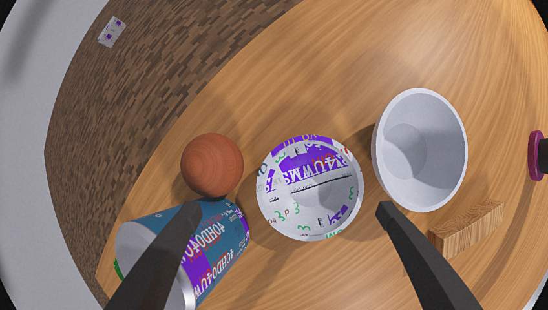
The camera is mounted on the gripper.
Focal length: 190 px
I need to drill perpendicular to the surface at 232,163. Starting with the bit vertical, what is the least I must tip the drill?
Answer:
about 66°
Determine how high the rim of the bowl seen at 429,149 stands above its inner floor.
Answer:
about 42 millimetres
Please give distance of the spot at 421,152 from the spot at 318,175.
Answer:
about 110 millimetres
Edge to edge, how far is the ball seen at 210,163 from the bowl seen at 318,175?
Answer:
about 15 millimetres
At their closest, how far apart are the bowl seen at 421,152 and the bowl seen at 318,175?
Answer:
about 10 millimetres
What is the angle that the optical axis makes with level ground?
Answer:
about 79°
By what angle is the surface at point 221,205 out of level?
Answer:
about 90°
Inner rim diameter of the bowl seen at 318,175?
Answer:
about 78 millimetres
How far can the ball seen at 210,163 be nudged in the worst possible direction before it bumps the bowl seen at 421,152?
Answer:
about 104 millimetres
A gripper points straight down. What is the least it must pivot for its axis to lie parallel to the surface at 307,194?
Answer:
about 90°
